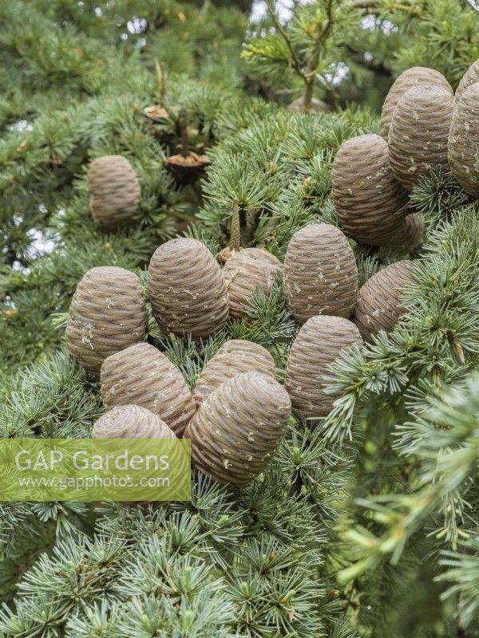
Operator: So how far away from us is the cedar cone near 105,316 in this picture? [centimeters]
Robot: 90.9 centimeters from the camera.
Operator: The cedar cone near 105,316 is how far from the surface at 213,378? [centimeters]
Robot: 10.1 centimeters
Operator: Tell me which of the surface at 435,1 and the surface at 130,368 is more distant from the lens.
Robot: Probably the surface at 435,1.
